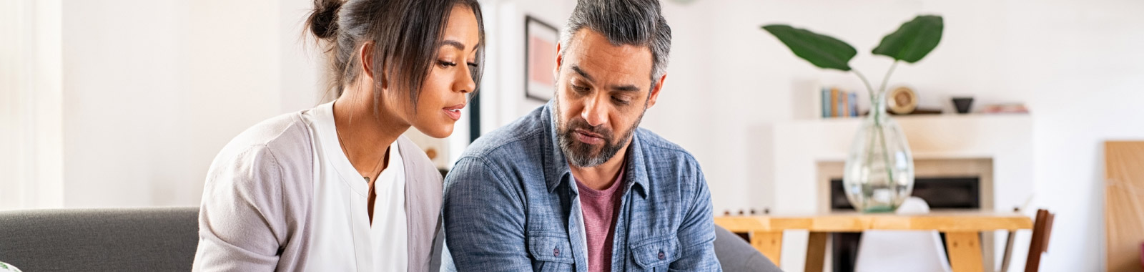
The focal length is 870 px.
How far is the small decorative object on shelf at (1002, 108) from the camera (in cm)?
542.2
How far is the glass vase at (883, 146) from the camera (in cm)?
273.8
